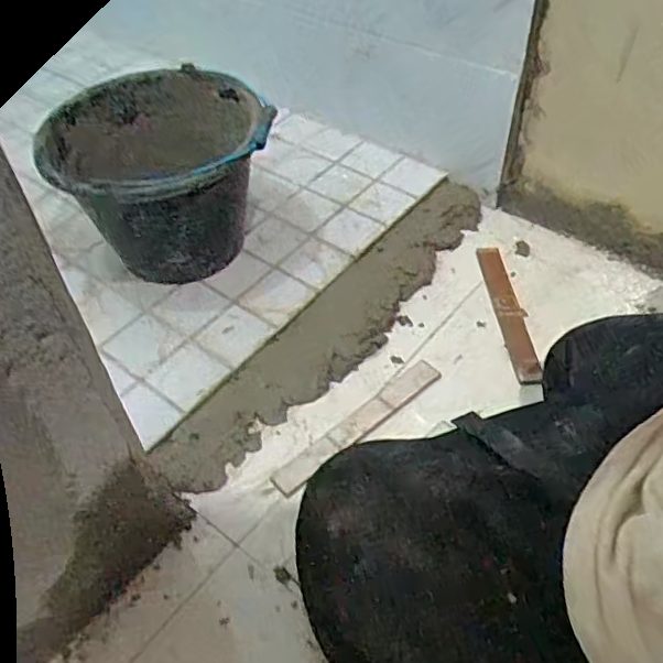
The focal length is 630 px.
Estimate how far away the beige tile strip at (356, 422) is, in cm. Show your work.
Edges: (277, 489), (431, 366)
Actual size ≈ 23.4 cm
Size in the image = sqrt((431 - 277)^2 + (489 - 366)^2) = 197 px
Depth = focal length * actual size / size in the image = 630 * 23.4 / 197 = 74.8 cm
